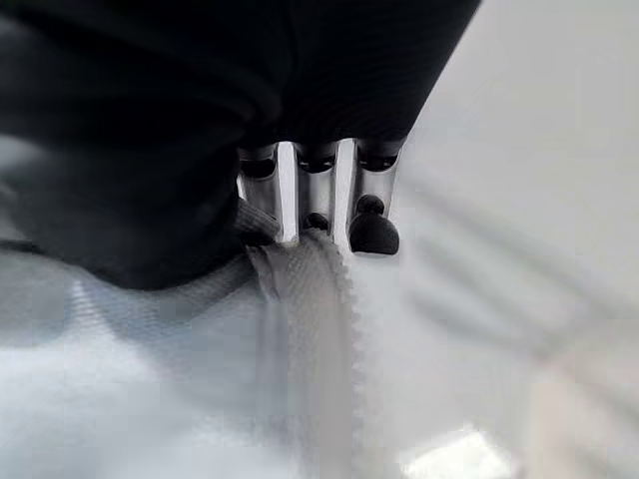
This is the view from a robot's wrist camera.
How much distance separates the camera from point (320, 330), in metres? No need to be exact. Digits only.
0.08

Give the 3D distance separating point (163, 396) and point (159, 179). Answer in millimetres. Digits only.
98

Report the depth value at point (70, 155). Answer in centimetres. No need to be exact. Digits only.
4

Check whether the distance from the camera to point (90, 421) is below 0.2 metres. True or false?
True

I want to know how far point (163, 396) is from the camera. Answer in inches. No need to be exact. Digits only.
5

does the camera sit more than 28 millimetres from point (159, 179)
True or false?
True

